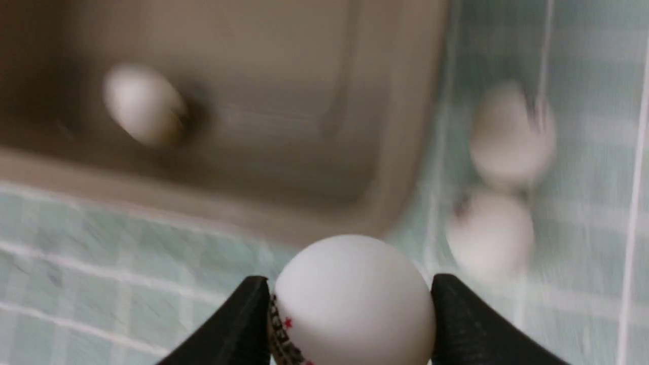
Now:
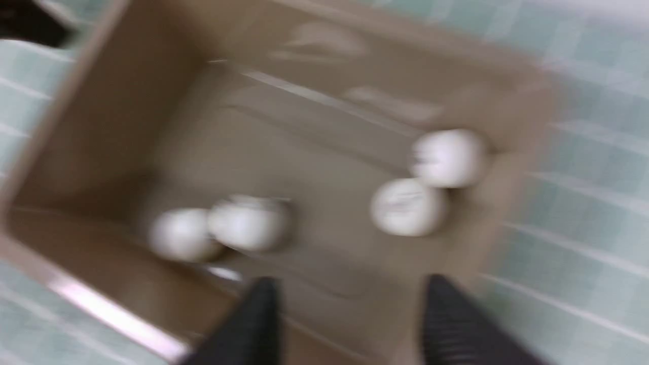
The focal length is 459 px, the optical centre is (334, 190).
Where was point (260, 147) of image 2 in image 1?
out of view
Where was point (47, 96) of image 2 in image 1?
out of view
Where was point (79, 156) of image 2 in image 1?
out of view
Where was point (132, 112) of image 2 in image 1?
out of view
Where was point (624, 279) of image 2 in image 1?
out of view
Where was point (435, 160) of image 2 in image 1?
out of view
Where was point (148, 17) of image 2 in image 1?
out of view
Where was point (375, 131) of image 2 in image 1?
out of view
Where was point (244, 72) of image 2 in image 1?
out of view
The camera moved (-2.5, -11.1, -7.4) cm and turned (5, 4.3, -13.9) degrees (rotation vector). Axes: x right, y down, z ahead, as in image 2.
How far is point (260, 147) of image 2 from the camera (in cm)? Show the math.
Same point in image 1: out of view, so can't triangulate
Estimated depth ≈ 37.3 cm
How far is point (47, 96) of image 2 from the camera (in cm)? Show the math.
Same point in image 1: out of view, so can't triangulate
Estimated depth ≈ 43.0 cm
